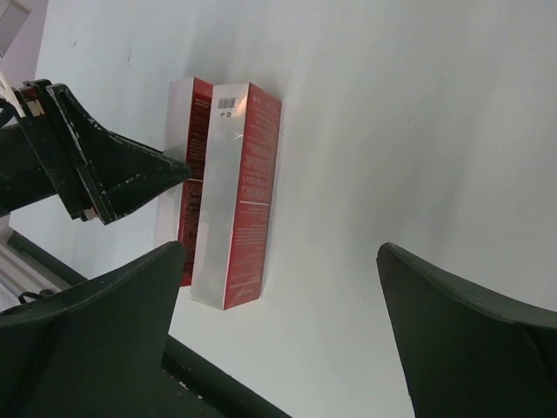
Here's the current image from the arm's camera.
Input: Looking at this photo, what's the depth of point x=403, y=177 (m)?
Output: Around 0.276m.
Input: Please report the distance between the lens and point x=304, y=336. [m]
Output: 0.313m, roughly.
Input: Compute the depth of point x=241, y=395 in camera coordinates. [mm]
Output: Roughly 346mm.
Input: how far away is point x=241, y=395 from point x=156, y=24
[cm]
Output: Estimated: 45.3cm.
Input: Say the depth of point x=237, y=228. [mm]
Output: The camera is 292mm from point x=237, y=228.
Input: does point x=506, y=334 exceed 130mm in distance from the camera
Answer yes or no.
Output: no
